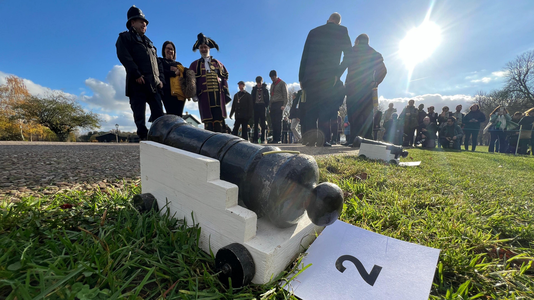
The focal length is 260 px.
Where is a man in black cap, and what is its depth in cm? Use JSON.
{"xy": [140, 69], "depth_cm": 373.9}
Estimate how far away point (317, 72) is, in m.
4.853
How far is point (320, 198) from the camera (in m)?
1.205
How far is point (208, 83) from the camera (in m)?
4.319
